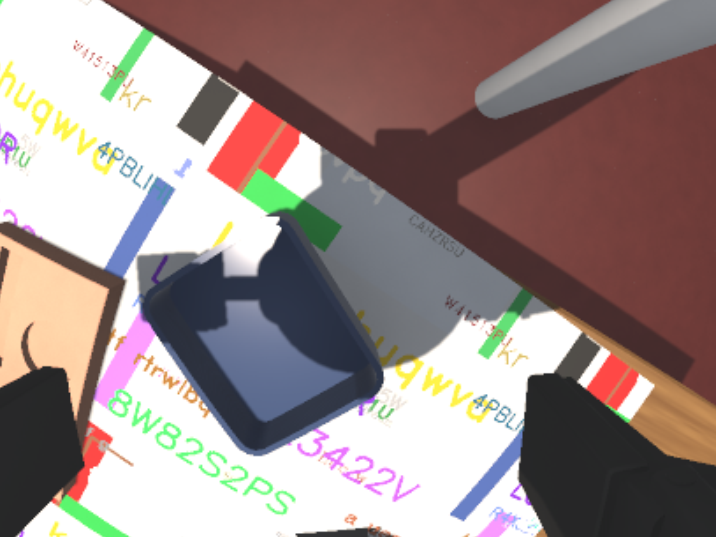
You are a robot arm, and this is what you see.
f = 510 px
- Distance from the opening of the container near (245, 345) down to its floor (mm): 28 mm
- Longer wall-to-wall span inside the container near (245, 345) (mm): 78 mm
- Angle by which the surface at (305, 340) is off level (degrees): 0°
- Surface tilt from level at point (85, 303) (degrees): 0°
